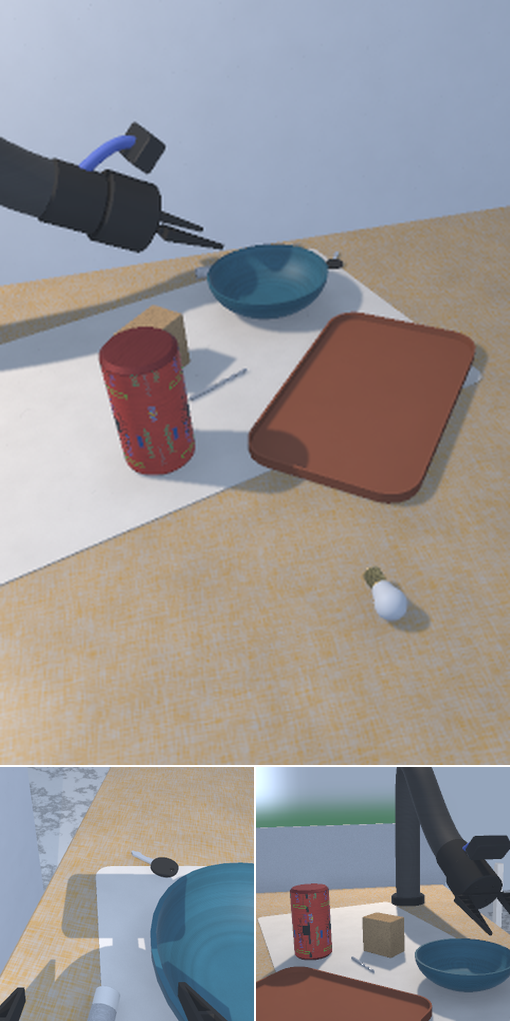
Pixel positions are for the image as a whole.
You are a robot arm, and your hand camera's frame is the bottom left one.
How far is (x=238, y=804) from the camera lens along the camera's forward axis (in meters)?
0.365

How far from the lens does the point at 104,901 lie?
23.3cm

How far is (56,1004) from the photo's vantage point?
0.173 m

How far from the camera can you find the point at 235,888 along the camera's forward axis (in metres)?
0.220

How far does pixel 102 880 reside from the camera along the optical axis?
249 millimetres

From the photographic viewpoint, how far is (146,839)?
29.9 cm
